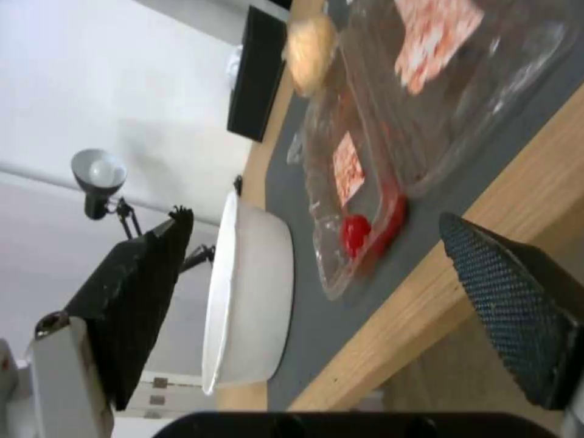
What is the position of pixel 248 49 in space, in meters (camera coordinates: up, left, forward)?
(0.277, 0.102, 0.650)

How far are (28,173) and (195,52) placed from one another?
649 mm

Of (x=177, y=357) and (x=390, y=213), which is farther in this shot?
(x=177, y=357)

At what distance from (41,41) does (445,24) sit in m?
0.92

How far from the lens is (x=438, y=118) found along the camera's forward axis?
0.21 metres

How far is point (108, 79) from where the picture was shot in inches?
30.90

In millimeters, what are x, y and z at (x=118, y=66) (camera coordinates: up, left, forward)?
(297, 462, 766)

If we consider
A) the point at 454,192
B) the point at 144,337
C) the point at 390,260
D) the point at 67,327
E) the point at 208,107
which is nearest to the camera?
the point at 67,327

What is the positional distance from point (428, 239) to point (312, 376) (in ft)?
0.64

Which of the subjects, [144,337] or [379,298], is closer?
[144,337]

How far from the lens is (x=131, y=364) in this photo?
82mm

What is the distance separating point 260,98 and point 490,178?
2.003 feet

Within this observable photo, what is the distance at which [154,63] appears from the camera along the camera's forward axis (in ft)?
2.53

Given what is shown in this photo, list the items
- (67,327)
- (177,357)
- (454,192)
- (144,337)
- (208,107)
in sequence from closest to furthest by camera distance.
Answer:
(67,327), (144,337), (454,192), (208,107), (177,357)

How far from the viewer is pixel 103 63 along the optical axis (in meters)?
0.76

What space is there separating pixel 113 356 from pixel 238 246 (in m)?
0.30

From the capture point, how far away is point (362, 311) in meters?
0.27

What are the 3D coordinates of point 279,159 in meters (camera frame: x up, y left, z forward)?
(0.086, 0.030, 0.592)

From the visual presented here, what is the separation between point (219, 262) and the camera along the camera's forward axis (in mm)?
558

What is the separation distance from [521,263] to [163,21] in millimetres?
828

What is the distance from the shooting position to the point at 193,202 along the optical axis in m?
1.07

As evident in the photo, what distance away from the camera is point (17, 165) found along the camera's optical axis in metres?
0.91

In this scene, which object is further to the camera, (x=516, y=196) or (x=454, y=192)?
(x=454, y=192)
